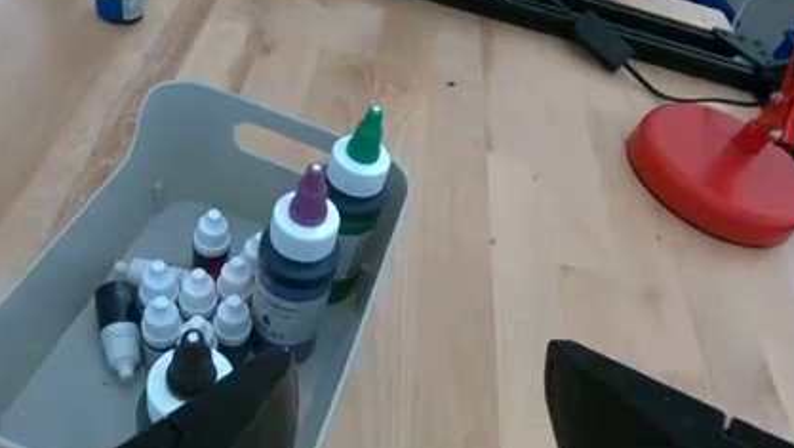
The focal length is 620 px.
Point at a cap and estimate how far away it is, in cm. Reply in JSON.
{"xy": [233, 321], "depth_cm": 27.6}
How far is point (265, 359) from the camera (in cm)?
9.5
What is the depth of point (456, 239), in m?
0.396
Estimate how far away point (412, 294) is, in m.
0.357
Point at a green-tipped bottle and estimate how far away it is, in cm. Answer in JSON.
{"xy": [358, 162], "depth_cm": 26.8}
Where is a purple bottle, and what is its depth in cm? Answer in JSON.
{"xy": [299, 254], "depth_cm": 25.1}
